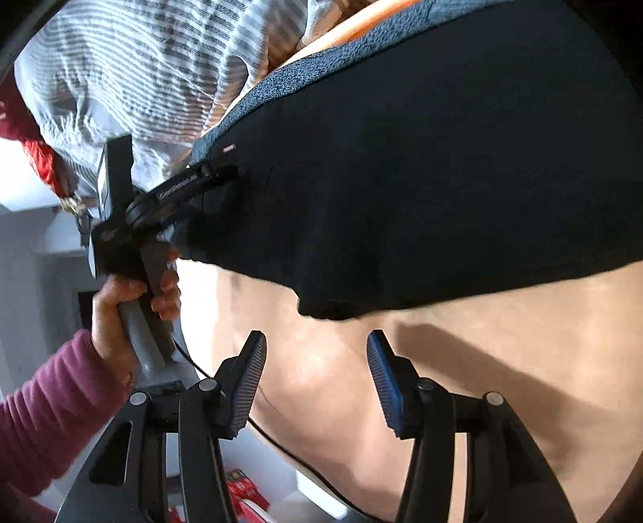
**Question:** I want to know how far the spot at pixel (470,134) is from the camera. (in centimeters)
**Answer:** approximately 8.6cm

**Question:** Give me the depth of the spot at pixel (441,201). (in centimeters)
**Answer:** approximately 10.1cm

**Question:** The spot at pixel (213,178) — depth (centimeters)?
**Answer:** approximately 21.7cm

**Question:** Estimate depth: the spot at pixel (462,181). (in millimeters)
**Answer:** approximately 92mm

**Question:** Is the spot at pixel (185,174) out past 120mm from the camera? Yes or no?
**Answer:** yes

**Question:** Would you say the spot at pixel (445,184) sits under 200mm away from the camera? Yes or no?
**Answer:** yes

